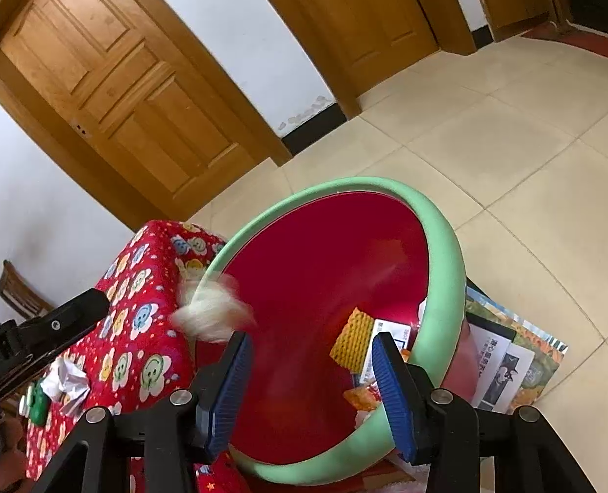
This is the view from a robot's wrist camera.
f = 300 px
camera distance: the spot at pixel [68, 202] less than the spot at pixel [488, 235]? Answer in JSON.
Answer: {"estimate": false}
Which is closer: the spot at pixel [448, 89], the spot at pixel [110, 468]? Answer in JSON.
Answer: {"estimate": "spot at pixel [110, 468]"}
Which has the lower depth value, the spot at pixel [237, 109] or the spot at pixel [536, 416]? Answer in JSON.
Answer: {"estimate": "spot at pixel [536, 416]"}
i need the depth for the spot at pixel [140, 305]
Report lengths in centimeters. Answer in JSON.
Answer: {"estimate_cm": 25.9}
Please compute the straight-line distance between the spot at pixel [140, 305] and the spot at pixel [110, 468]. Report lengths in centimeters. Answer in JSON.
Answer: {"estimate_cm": 23.8}
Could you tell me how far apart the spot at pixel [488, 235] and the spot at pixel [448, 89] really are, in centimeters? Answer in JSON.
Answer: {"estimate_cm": 94.4}
